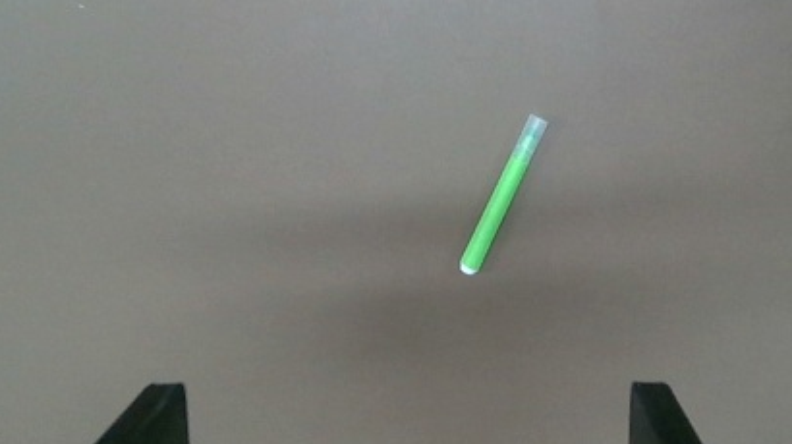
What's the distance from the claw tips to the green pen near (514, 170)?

0.409m

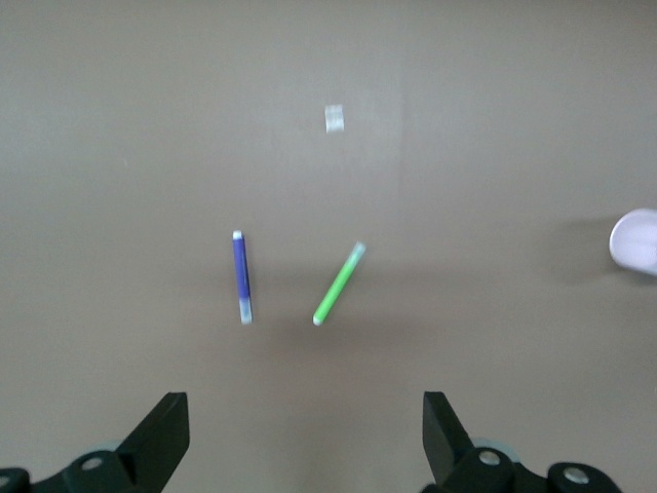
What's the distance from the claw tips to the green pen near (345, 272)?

0.409m

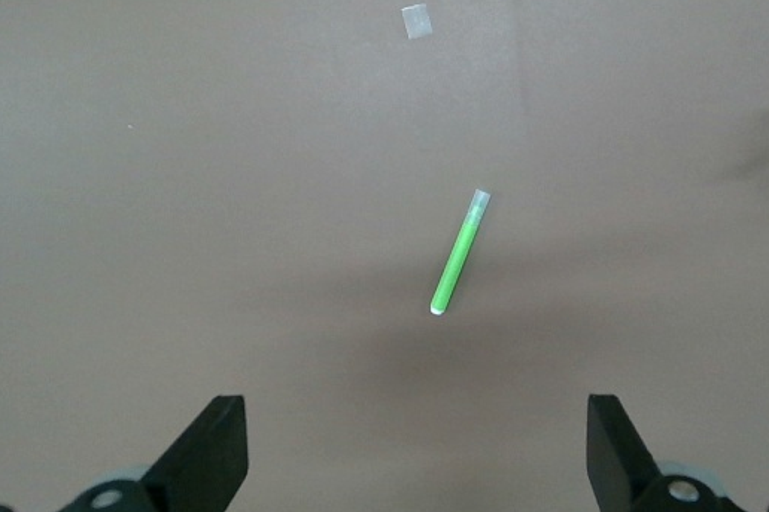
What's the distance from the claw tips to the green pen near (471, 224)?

0.409m

